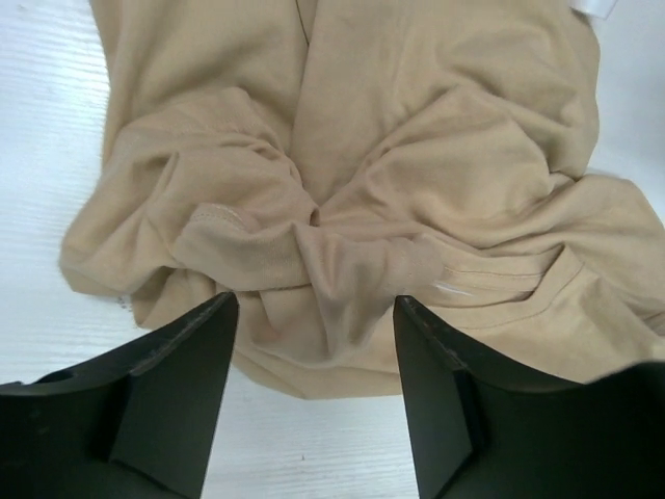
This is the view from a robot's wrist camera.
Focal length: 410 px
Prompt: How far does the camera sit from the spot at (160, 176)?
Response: about 19.0 cm

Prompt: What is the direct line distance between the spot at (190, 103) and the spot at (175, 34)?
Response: about 3.4 cm

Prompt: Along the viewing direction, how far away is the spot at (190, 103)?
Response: about 21.8 cm

